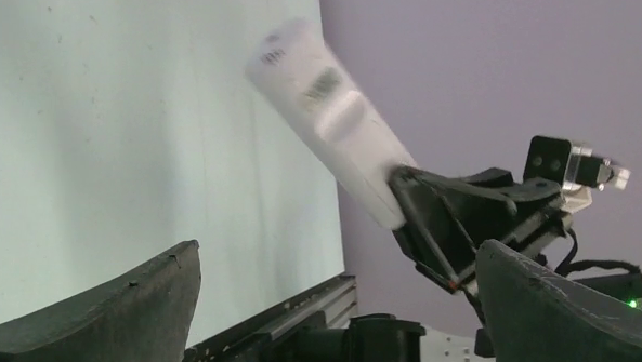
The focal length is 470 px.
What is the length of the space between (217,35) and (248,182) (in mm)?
156

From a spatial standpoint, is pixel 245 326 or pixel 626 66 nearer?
pixel 245 326

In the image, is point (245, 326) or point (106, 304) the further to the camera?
point (245, 326)

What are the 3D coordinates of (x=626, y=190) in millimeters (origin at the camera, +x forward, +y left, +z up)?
(727, -496, -16)

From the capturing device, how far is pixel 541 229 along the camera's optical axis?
301 mm

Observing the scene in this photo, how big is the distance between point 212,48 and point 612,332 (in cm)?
45.9

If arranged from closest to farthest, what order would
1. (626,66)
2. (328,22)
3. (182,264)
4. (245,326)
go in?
(182,264) → (245,326) → (626,66) → (328,22)

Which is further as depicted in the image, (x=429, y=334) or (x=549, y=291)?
(x=429, y=334)

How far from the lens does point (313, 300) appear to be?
64.9 centimetres

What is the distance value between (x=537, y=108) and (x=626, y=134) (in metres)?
0.144

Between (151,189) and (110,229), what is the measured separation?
51 millimetres

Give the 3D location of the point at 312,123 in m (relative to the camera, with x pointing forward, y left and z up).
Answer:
(0.257, 0.004, 0.031)

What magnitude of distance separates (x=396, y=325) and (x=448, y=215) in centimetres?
26.4

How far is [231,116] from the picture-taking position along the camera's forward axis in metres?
0.496

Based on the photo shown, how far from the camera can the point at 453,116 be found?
0.817 m

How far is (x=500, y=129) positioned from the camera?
0.791 metres

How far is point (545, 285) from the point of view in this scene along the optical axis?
0.103m

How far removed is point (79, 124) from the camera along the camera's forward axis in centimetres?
30.3

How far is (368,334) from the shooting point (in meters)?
0.512

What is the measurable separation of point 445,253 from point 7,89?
0.267 metres

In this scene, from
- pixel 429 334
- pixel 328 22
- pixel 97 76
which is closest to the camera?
pixel 97 76

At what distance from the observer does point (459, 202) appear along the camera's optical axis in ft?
0.941

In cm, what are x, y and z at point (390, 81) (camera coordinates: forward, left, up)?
(85.4, -12.8, 18.2)
